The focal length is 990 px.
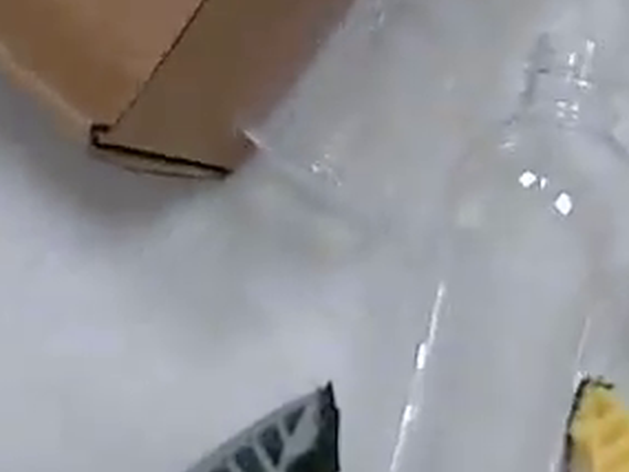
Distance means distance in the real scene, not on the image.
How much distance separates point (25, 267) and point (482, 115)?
4.78 inches

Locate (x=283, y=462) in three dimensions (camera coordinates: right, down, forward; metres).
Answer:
(-0.003, 0.026, 0.113)

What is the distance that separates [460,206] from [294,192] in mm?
39

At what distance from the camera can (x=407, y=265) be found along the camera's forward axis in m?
0.218

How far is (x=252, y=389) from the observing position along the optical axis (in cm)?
23.0

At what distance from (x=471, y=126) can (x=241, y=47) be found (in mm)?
51

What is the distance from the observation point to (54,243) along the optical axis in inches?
10.02

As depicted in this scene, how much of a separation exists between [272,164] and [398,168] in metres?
0.031

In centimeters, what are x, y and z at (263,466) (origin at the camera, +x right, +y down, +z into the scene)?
(-0.6, 2.6, 11.2)

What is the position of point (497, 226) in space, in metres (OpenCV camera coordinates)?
(0.039, -0.002, 0.210)

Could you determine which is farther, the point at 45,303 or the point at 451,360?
the point at 45,303

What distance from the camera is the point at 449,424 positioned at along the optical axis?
211 millimetres

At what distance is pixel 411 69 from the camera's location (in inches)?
8.69

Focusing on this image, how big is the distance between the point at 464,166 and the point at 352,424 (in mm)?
62

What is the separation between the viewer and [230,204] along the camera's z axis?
0.236m

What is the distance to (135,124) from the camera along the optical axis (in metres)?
0.198

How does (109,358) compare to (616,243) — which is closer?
(616,243)

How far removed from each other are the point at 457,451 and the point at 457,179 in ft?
0.192

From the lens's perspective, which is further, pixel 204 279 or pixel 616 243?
pixel 204 279

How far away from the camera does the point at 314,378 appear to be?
22.4cm

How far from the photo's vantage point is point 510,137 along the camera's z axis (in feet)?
0.689
